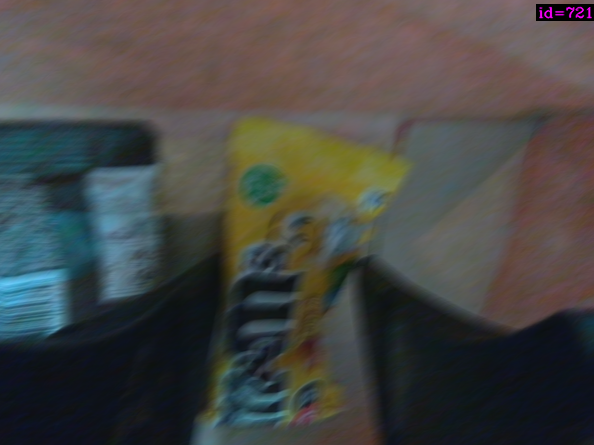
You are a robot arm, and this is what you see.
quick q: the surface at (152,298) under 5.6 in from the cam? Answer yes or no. yes
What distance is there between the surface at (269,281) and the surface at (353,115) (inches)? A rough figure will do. About 3 in apart.
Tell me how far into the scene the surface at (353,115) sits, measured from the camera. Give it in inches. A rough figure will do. It's 6 in away.
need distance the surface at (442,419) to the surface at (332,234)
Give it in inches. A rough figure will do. I get 3 in.
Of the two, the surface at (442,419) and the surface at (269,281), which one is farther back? The surface at (269,281) is the more distant one.
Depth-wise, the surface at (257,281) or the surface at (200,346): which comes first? The surface at (200,346), by the look of it.
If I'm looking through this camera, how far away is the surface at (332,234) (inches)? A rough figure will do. It's about 5 in away.
